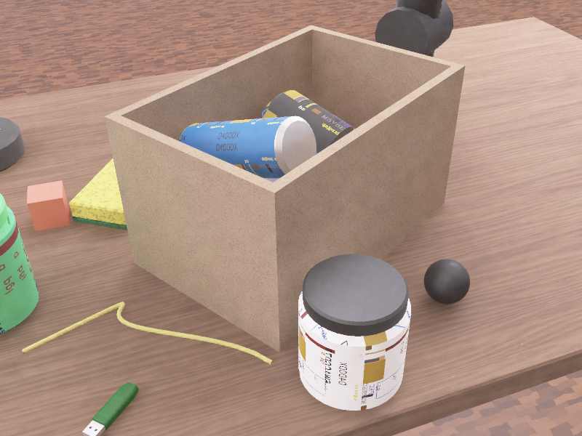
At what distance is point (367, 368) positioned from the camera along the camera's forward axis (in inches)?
19.06

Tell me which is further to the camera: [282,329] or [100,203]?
[100,203]

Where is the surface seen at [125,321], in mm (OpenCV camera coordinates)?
(-154, 96, 599)

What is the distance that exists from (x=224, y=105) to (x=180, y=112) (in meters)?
0.06

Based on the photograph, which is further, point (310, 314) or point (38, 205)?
point (38, 205)

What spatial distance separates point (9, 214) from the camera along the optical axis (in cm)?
57.5

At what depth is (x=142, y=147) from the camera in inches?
21.97

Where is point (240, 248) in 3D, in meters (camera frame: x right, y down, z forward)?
(-0.042, 0.026, 0.534)

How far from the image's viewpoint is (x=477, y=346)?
0.57m

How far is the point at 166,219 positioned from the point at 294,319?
5.81 inches

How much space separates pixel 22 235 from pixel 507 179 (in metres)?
0.58

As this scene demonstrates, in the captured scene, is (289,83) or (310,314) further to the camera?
(289,83)

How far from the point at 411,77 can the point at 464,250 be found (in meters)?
0.19

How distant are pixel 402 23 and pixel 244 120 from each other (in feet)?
1.07

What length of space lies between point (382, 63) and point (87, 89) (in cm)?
53.4

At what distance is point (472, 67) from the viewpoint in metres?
1.08

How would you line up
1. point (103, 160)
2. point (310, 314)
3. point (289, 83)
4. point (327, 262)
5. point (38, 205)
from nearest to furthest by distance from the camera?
point (310, 314)
point (327, 262)
point (38, 205)
point (289, 83)
point (103, 160)

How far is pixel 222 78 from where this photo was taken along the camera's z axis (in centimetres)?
66.3

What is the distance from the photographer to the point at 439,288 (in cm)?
59.5

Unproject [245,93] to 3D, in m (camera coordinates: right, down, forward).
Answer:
(-0.049, -0.135, 0.699)

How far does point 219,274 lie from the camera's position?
1.887 feet

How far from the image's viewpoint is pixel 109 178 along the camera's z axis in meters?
0.76

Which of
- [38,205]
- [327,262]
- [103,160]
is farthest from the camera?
[103,160]
